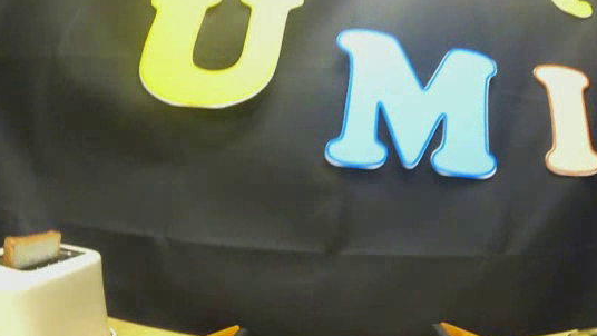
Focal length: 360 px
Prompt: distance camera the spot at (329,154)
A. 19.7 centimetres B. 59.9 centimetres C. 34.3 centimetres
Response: B

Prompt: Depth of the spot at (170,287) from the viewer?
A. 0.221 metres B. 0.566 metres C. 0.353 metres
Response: B

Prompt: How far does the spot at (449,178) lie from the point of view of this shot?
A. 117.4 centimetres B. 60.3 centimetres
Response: B

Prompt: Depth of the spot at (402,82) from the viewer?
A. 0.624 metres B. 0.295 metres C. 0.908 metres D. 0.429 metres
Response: A

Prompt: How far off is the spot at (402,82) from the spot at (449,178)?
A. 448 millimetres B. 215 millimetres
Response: B

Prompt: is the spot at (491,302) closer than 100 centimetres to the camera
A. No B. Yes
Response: B

